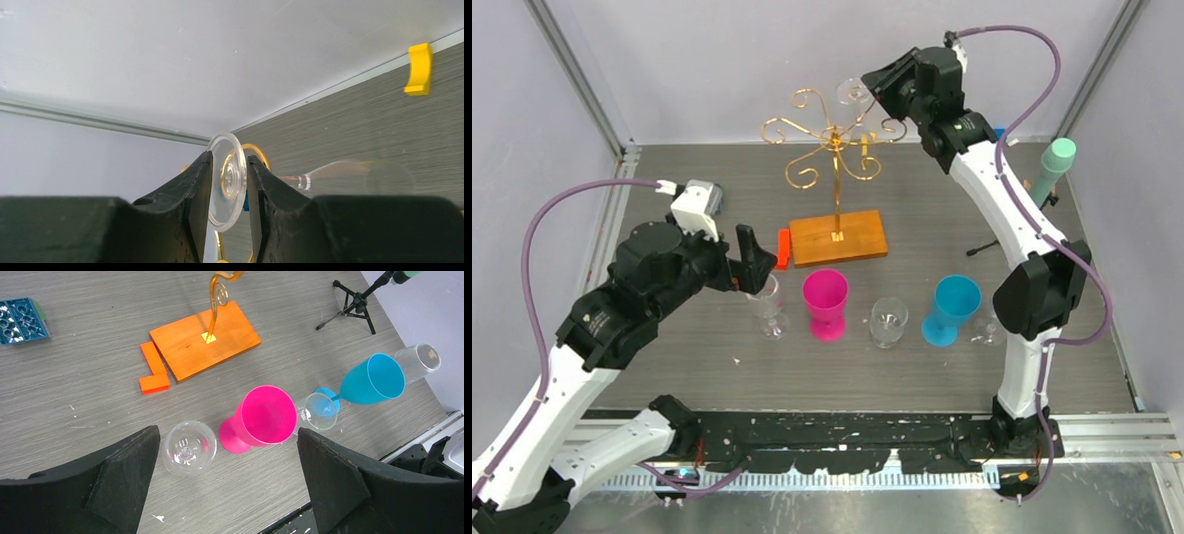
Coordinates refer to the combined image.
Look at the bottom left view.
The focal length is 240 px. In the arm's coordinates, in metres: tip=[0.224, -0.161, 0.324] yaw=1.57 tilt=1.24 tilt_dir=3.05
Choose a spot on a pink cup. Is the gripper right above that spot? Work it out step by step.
Pink cup: pixel (265, 416)
Where the gripper would land: (197, 459)
Gap right in the image ≈ 0.119 m
Gap up in the image ≈ 0.082 m
Image right, in the arm's axes = (cos(yaw), sin(yaw)) = (cos(1.57), sin(1.57)) = (0.001, 1.000)
Image up, in the arm's axes = (-sin(yaw), cos(yaw)) = (-1.000, 0.001)
Move = gap right * image right + gap up * image up = 0.119 * (0.001, 1.000) + 0.082 * (-1.000, 0.001) = (-0.082, 0.119) m
New position = tip + move = (0.224, -0.161) + (-0.082, 0.119) = (0.142, -0.042) m
Length of the move = sqrt((-0.082)^2 + 0.119^2) = 0.145 m
Lined up (within 0.02 m)? 0.145 >= 0.02, so no
